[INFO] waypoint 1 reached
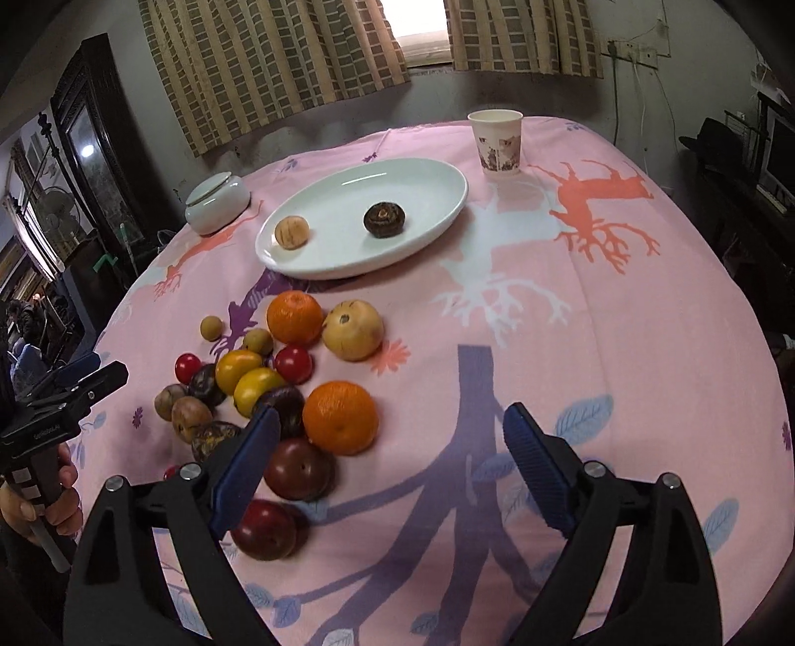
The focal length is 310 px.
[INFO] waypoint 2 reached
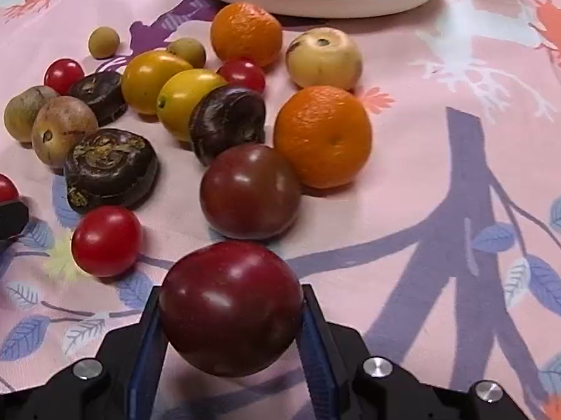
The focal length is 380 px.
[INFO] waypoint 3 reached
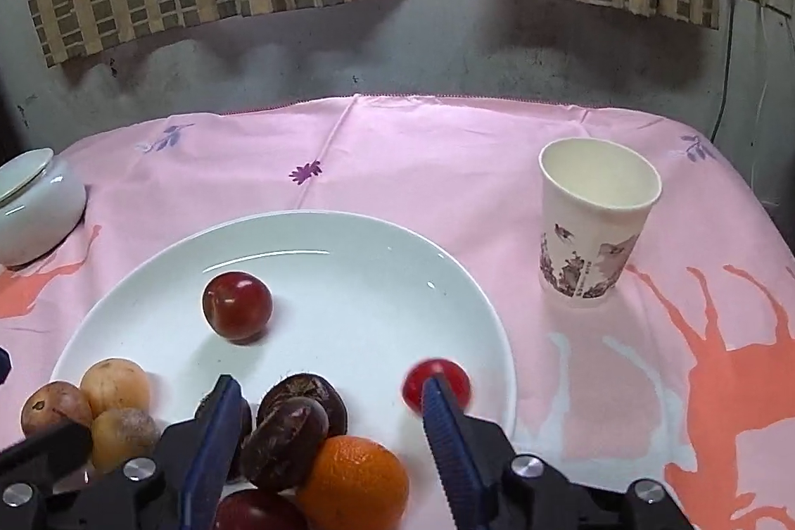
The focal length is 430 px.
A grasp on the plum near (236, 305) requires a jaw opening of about 41 mm.
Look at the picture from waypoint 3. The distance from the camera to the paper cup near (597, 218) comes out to 182 mm.
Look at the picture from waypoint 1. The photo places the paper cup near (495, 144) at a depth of 318 mm.
